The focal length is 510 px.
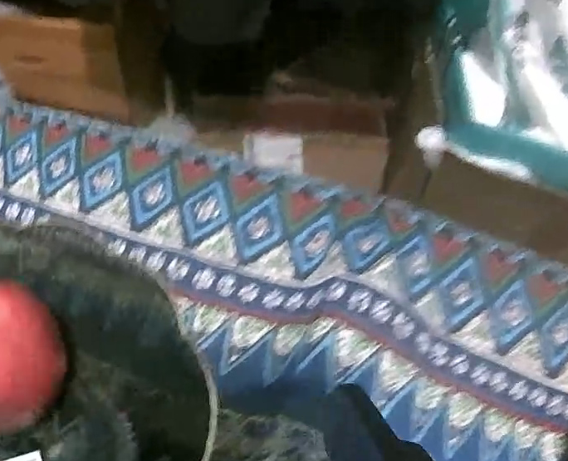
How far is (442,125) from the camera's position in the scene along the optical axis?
472 millimetres

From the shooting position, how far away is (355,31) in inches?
24.05

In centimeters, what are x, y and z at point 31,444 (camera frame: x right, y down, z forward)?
(-12.3, 11.0, 22.0)

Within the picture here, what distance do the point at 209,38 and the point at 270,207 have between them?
11.24 inches

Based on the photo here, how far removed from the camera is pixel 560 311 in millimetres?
282

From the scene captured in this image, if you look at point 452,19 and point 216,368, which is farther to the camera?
point 452,19

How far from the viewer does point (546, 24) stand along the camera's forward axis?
1.421 ft

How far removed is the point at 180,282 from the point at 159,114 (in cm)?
67.4

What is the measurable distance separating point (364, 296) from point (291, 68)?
24.58 inches

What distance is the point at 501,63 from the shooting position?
0.49 meters

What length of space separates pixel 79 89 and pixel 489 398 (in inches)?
31.27

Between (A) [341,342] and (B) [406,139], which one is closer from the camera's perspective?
(A) [341,342]

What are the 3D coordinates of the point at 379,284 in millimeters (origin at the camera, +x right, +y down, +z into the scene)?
(50, 27, 260)

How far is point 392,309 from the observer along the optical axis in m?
0.26

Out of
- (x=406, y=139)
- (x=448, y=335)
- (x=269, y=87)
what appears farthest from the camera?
(x=269, y=87)

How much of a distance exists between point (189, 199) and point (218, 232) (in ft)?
0.10

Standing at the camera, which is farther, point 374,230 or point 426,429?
point 374,230

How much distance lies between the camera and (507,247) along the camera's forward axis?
0.979 feet

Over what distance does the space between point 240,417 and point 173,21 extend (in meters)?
0.43

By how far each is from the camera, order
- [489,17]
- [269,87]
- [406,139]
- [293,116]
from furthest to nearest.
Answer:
1. [269,87]
2. [293,116]
3. [406,139]
4. [489,17]

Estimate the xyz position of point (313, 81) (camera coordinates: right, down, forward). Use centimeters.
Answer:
(5.3, -23.0, 78.3)

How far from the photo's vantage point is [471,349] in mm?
270

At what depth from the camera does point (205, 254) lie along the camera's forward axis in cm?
29.8
